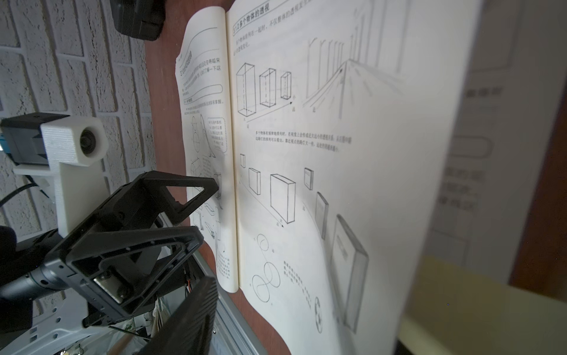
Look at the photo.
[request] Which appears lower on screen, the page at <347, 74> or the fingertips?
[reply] the fingertips
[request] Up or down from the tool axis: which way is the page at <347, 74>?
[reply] up
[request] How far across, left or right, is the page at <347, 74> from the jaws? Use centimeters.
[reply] right by 3cm
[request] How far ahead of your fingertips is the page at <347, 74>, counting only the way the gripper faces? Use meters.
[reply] around 0.05m
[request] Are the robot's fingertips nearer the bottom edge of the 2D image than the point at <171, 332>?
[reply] no
